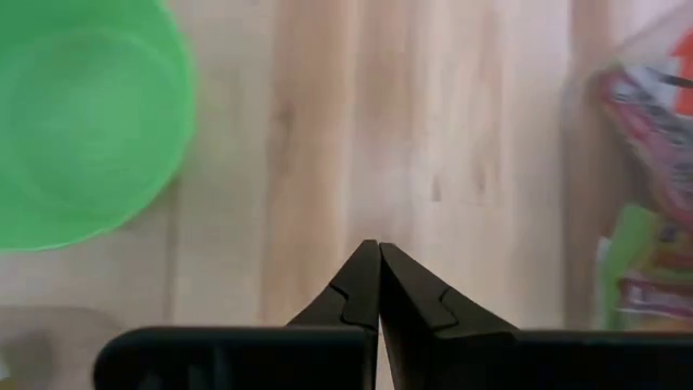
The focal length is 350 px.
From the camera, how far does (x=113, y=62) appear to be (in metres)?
0.178

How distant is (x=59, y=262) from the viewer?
173mm

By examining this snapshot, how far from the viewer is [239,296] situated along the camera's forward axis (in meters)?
0.184

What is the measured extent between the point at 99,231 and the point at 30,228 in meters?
0.041

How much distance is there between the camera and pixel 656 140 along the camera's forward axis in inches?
6.81

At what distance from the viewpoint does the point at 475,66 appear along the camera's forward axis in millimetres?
206

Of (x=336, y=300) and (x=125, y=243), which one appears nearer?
(x=336, y=300)

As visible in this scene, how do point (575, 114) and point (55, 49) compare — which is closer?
point (55, 49)

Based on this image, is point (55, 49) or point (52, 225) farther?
point (55, 49)

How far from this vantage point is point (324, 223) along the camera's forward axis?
191 mm

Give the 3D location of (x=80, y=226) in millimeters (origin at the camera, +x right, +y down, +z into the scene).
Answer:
(-115, 13, 152)

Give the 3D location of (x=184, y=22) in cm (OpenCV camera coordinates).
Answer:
(-8.6, -9.2, 18.5)

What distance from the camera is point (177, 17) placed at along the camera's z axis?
18.5 cm

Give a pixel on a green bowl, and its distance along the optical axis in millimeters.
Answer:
[80,119], 175 millimeters

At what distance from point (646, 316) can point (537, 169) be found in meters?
0.090

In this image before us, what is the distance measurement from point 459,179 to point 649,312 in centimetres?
11.0

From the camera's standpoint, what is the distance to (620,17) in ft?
0.720

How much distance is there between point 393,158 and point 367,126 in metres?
0.023
